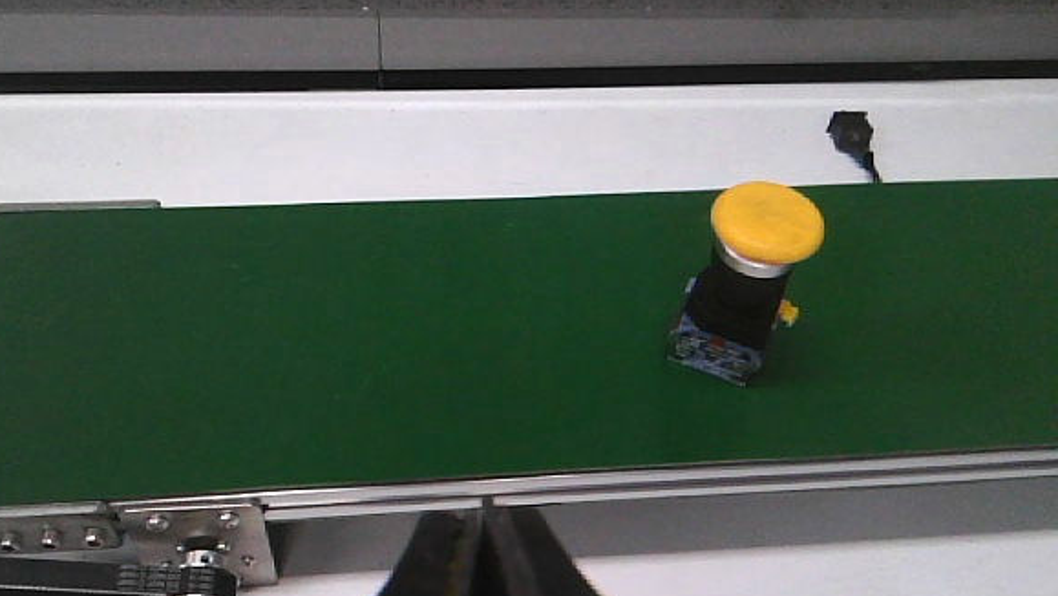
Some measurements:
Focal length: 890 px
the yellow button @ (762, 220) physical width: 36 millimetres
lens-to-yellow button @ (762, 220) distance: 308 millimetres
